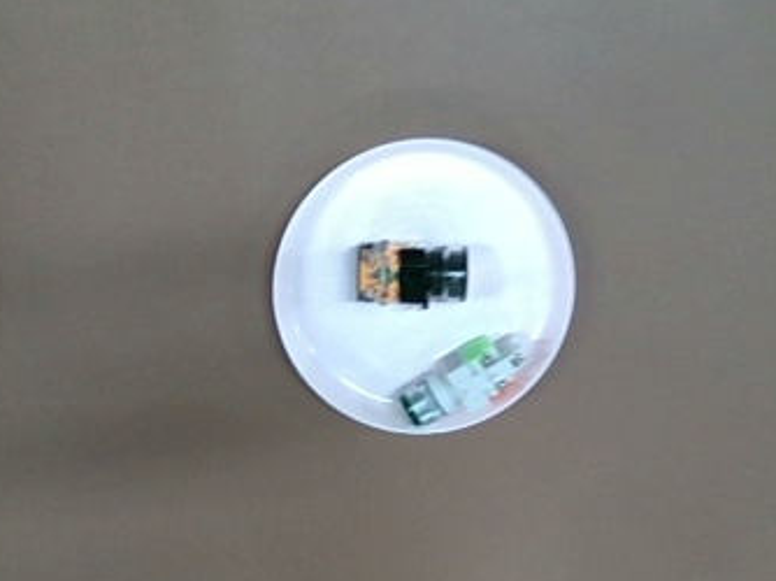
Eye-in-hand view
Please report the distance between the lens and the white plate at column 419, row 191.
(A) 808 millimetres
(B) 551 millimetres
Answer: (B)
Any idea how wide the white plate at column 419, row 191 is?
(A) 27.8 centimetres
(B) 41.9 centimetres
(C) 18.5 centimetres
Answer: (C)
